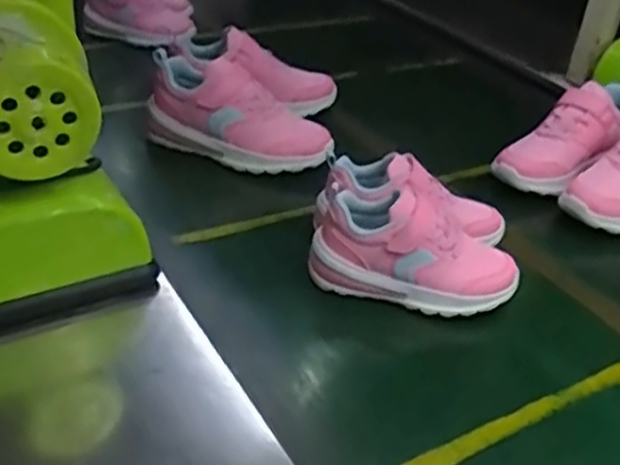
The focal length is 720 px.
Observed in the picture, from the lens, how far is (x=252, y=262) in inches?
29.24

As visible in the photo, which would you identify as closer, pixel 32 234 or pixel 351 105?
pixel 32 234

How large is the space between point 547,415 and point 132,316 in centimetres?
36.6

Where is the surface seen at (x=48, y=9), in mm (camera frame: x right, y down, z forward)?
(-207, -176, 573)

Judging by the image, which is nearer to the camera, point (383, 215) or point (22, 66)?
point (22, 66)

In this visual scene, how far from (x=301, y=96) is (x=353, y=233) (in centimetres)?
39.8

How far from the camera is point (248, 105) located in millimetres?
853

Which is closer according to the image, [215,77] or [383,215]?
[383,215]

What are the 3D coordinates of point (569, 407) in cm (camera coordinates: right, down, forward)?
(21.6, 14.6, 59.2)

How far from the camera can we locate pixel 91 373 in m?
0.662

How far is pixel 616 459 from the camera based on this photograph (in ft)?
1.822

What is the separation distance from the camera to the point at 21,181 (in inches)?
22.63

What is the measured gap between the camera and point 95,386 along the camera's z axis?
0.678 m

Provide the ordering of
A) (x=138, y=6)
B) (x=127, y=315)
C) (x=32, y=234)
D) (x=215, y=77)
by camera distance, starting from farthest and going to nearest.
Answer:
(x=138, y=6) → (x=215, y=77) → (x=127, y=315) → (x=32, y=234)

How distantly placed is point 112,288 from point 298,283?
7.28 inches

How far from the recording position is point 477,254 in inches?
26.45

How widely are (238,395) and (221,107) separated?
426 millimetres

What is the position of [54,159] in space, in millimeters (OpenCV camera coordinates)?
(-198, -57, 560)

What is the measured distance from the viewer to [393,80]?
4.061 feet

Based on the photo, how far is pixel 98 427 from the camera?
2.298ft

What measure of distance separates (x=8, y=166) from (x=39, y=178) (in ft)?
0.094

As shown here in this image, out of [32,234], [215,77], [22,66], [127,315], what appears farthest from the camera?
[215,77]

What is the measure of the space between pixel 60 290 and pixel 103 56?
0.690m
